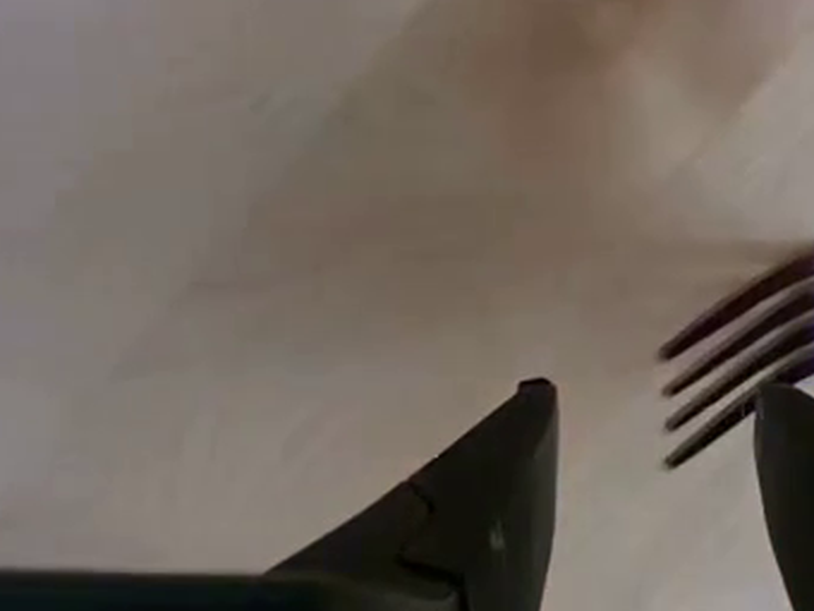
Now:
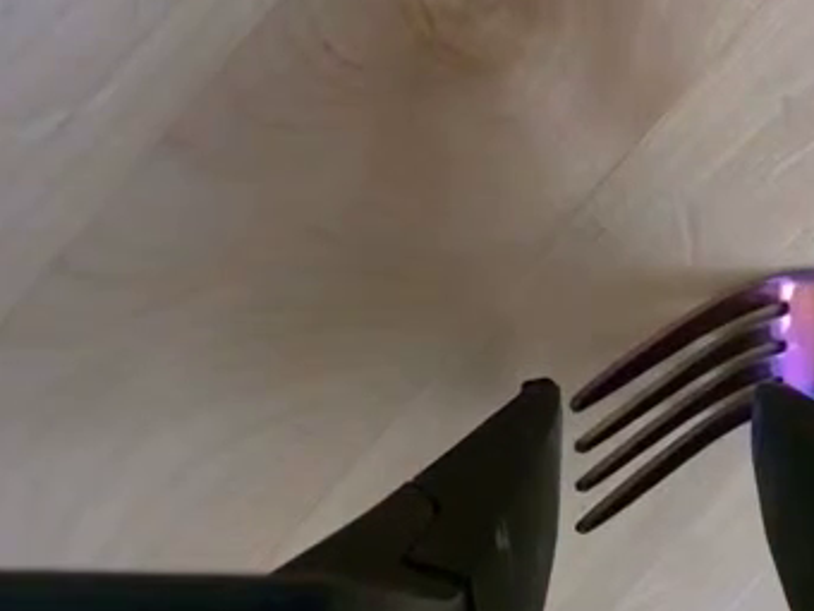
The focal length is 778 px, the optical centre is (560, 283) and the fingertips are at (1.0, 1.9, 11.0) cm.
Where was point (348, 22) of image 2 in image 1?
[488, 10]
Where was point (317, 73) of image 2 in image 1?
[461, 55]
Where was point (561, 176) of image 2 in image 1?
[661, 148]
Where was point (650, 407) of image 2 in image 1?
[723, 361]
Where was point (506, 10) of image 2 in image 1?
[620, 1]
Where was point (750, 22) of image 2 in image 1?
out of view
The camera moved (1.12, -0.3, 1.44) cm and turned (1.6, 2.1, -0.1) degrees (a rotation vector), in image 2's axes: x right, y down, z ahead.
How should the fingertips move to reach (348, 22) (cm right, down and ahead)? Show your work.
Same point in image 1: (488, 10)
Lens distortion: small
Without the rotation = (488, 10) rotated by (-1.6, -2.1, 0.1) degrees = (460, 33)
Shift in x = 460 - 348 = 112 px
Pixels from centre = 460 - 560 = -100 px
Depth = (focal length × move right - pixels from centre × move ahead) / shift = (778 × 1.12 - (-100) × 1.44) / 112 = (871.36 - (-144)) / 112 = 1015.36 / 112 = 9.1 cm
Right of the camera = (x - centre x) × depth / focal length = (348 - 560) × 9.1 / 778 = -2.5 cm
Down from the camera = (y - centre y) × depth / focal length = (22 - 283) × 9.1 / 778 = -3.1 cm
From the fingertips = (right, down, depth) - fingertips = (-2.5, -3.1, 9.1) - (1.0, 1.9, 11.0) = (-3.5, -5.0, -1.9) cm
Would closing now pinch that exact spot? no
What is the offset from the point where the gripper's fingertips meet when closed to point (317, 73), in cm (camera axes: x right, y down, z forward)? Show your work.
Same point in image 1: (461, 55)
Lens distortion: small
Without the rotation = (461, 55) rotated by (-1.6, -2.1, 0.1) degrees = (433, 77)
Shift in x = 433 - 317 = 116 px
Pixels from centre = 433 - 560 = -127 px
Depth = (focal length × move right - pixels from centre × move ahead) / shift = (778 × 1.12 - (-127) × 1.44) / 116 = (871.36 - (-182.88)) / 116 = 1054.24 / 116 = 9.1 cm
Right of the camera = (x - centre x) × depth / focal length = (317 - 560) × 9.1 / 778 = -2.8 cm
Down from the camera = (y - centre y) × depth / focal length = (73 - 283) × 9.1 / 778 = -2.5 cm
From the fingertips = (right, down, depth) - fingertips = (-2.8, -2.5, 9.1) - (1.0, 1.9, 11.0) = (-3.8, -4.4, -1.9) cm
Would closing now pinch that exact spot? no
